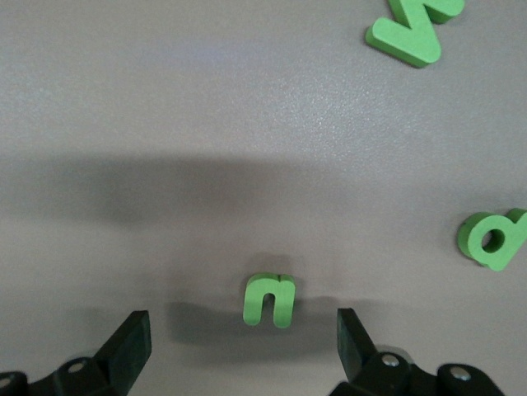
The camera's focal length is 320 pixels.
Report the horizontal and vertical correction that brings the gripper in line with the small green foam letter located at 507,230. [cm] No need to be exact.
Right by 12 cm / up by 5 cm
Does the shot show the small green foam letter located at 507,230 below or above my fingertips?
Above
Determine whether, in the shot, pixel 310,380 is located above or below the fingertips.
Below
